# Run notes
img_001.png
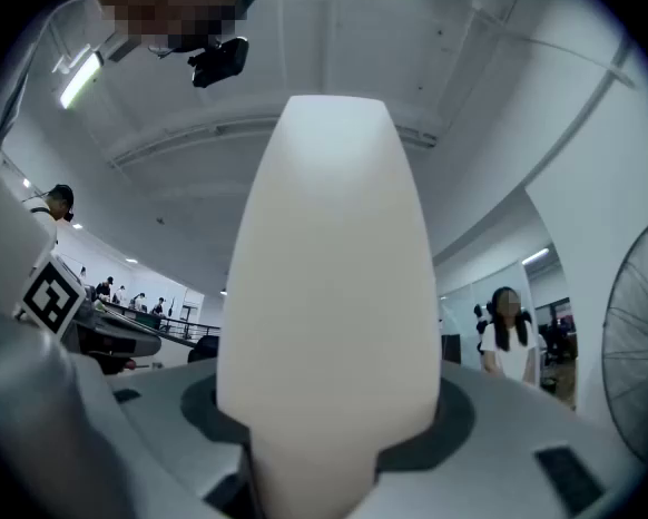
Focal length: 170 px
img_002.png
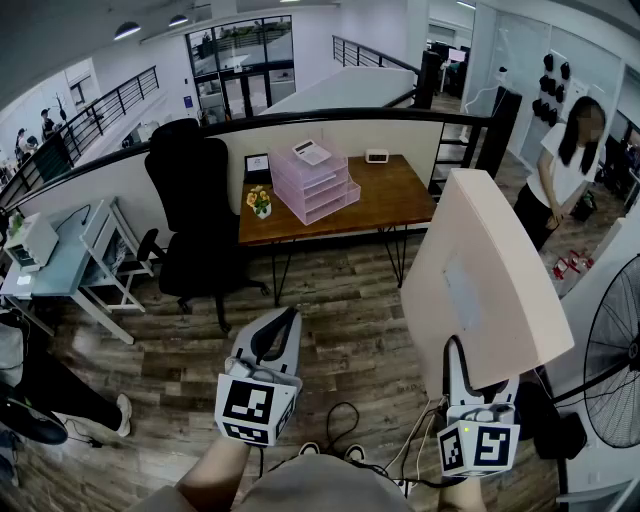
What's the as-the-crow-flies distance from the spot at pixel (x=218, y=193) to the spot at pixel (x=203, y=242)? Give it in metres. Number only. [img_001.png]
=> 2.44
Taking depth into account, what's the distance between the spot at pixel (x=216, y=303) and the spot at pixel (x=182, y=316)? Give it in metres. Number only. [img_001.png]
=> 1.56
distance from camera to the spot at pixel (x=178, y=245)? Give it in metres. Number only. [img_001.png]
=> 4.02
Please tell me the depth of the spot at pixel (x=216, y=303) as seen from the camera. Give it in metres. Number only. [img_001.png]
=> 6.18
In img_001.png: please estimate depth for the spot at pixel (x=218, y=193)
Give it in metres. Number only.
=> 2.95
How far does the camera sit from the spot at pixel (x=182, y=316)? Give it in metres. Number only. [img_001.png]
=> 5.42
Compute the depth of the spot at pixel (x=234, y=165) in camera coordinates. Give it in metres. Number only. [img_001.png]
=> 2.37
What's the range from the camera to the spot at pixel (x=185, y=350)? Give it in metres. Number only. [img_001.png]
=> 1.17
